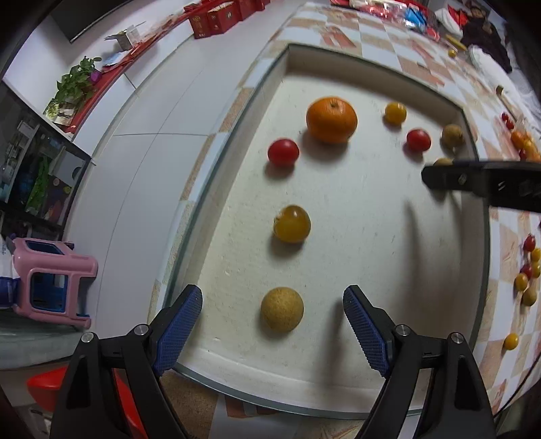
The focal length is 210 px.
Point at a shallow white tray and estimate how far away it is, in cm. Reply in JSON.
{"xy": [414, 247], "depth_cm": 12.8}
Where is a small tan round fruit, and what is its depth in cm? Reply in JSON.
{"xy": [282, 307], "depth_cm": 10.5}
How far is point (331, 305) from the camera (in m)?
0.123
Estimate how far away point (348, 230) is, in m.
0.133
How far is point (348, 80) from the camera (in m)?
0.171
